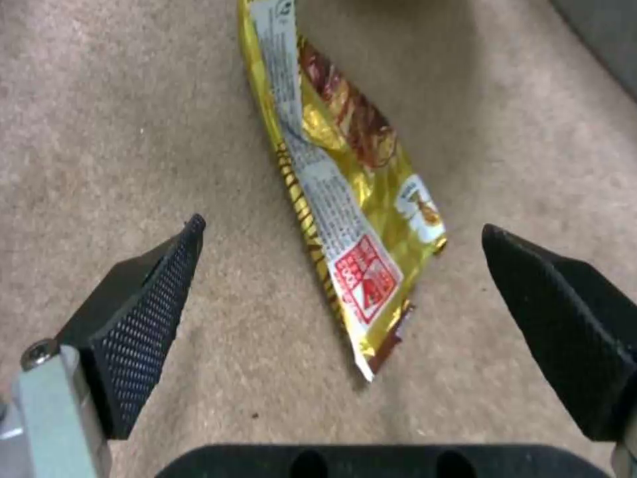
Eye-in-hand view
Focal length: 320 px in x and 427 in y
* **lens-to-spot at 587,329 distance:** 7.6 centimetres
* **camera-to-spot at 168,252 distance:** 9.7 centimetres
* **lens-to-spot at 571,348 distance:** 8.1 centimetres
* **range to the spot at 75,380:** 6.3 centimetres
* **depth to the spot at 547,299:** 8.9 centimetres
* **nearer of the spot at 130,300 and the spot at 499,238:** The spot at 130,300
